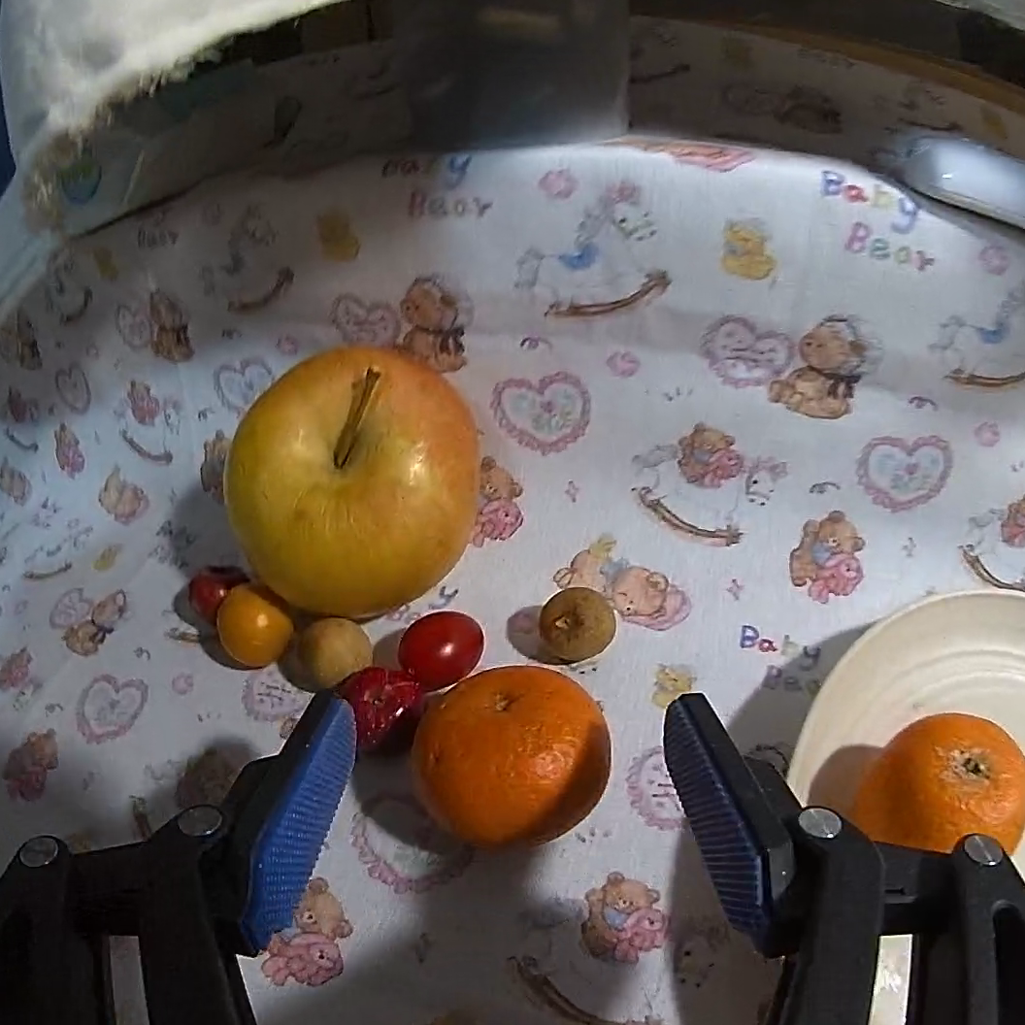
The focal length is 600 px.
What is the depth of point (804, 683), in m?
0.18
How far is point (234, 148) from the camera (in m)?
0.22
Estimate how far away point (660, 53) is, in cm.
19.3
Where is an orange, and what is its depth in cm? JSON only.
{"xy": [512, 753], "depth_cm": 12.6}
